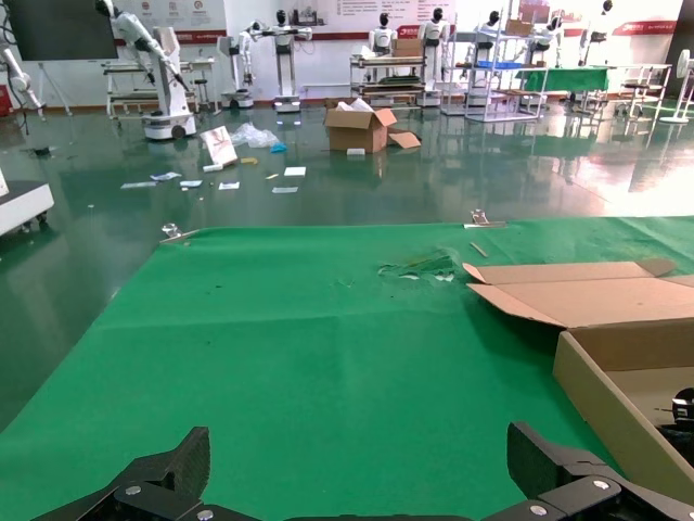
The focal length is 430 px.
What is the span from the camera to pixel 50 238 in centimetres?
254.9

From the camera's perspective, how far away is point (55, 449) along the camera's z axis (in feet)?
1.147

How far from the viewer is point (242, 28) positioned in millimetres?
5137

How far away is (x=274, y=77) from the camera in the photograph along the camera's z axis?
18.157 feet

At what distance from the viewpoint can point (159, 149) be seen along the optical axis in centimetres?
436.3

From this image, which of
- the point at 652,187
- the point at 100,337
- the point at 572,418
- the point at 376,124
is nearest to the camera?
the point at 572,418

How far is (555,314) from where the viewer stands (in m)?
0.467

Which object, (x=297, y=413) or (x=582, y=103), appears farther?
(x=582, y=103)

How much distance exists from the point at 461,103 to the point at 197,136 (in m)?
3.232

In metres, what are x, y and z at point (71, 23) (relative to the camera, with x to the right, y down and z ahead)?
(-2.581, -2.221, 3.978)

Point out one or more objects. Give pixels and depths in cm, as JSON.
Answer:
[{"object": "holed box", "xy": [606, 325], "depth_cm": 39.9}]

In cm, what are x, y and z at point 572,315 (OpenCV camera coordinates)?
(25.2, 6.3, 46.7)

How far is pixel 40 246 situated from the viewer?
243.8 centimetres

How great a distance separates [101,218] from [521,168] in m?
3.222

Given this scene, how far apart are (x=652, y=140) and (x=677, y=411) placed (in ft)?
16.241

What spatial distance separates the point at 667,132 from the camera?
4386mm

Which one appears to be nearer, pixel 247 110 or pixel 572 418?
pixel 572 418

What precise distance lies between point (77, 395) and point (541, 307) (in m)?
0.495
